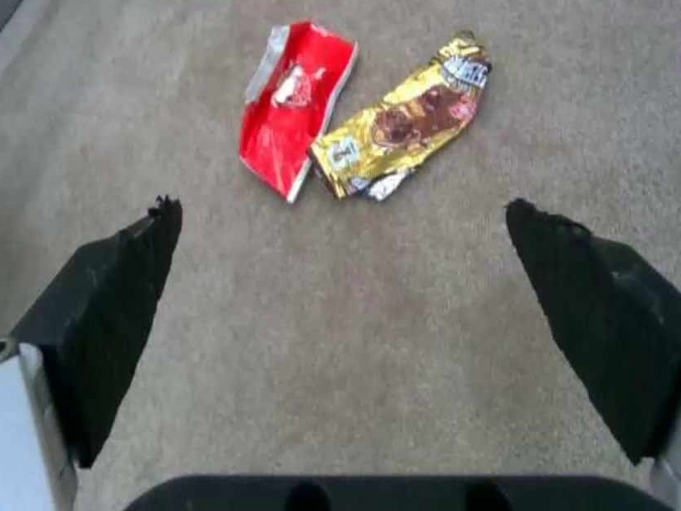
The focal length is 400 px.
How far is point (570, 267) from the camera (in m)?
0.094
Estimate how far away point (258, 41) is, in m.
0.522
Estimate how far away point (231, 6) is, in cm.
57.0
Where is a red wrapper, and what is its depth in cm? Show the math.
Location: (292, 108)
Edge pixels: (248, 91), (327, 123)
Size in pixels = sqrt((327 - 248)^2 + (123 - 91)^2) = 85 px
Physical size ≈ 8.4 cm
Distance from the camera = focal length * physical size / size in pixels = 400 * 8.4 / 85 = 39.5 cm
